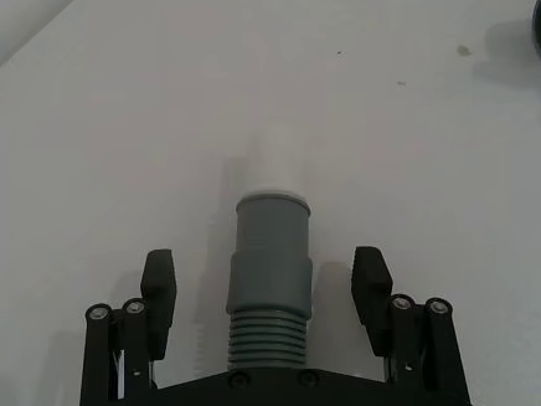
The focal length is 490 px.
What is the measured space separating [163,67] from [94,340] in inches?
6.00

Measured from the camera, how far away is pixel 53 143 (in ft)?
0.734

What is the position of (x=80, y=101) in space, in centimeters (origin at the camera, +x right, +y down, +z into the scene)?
(-9.3, -5.0, 23.4)

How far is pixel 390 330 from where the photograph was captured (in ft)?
0.470

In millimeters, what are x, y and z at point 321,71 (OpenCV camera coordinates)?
(24, -61, 231)

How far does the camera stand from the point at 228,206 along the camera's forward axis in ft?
0.678

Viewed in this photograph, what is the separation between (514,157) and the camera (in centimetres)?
20.1

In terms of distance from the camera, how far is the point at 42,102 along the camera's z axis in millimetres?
235

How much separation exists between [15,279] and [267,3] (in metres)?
0.180

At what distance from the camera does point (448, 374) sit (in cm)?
12.0

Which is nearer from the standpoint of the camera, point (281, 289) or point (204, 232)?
point (281, 289)

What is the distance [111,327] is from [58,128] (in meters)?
0.127

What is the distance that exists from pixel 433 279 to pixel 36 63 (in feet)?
0.712

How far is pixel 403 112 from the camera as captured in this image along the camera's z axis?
0.216 metres

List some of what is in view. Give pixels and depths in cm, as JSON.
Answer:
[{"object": "smooth cuff", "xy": [272, 229], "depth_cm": 16.3}]

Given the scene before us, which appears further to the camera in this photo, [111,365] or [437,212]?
[437,212]

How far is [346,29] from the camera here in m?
0.242

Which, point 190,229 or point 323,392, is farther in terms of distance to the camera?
point 190,229
